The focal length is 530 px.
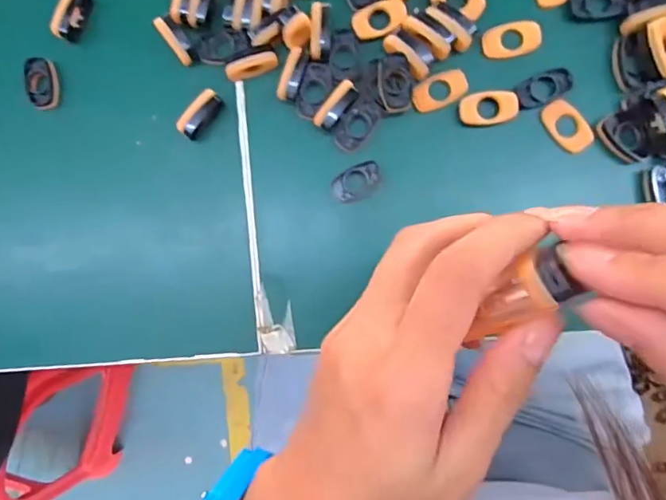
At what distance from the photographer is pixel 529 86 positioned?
1.082 feet

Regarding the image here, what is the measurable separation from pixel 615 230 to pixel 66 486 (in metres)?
1.050

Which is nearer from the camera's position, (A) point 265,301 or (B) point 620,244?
(B) point 620,244

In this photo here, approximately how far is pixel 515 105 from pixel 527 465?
9.59 inches

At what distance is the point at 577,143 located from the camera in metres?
0.332

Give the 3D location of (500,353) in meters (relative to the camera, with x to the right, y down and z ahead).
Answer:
(0.052, 0.033, 0.173)

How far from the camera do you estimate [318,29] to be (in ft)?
1.059

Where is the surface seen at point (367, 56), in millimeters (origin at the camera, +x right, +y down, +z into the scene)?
(19, -117, 327)

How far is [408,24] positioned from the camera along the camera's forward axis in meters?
0.325

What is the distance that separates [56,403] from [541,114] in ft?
3.654

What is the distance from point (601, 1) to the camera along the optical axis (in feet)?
1.091

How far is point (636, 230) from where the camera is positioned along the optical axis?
0.154 m

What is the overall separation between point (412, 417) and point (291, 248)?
198 mm

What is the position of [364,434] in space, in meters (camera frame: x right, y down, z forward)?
(0.009, 0.058, 0.167)

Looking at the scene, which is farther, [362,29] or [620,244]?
[362,29]

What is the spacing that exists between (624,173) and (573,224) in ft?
0.659

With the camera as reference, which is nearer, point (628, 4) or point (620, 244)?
point (620, 244)

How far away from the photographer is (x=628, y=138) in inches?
13.10

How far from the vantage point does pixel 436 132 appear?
342mm

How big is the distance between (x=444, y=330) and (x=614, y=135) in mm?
233

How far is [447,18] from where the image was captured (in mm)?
320
